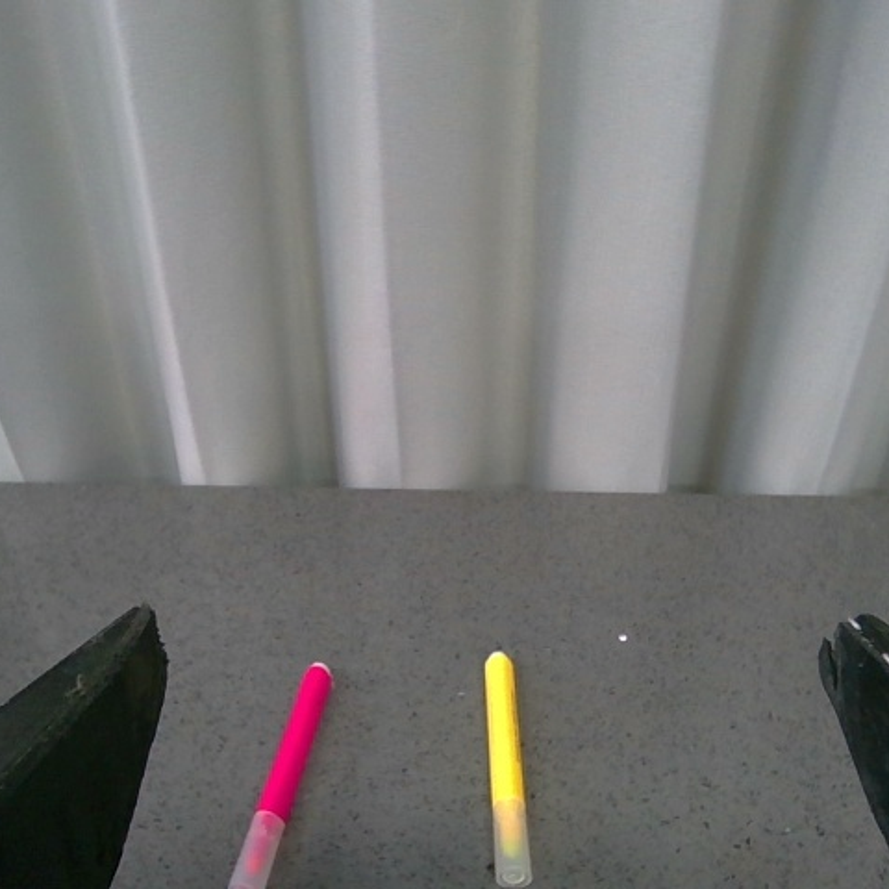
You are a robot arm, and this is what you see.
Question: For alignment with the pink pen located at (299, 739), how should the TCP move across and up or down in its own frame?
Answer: Go 6.9 centimetres to the left and 26.1 centimetres down.

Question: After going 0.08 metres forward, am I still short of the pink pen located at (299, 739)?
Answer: yes

